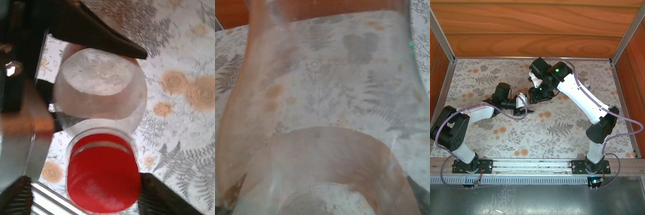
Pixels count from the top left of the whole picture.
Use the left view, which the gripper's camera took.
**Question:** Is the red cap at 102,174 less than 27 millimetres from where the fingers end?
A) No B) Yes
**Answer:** B) Yes

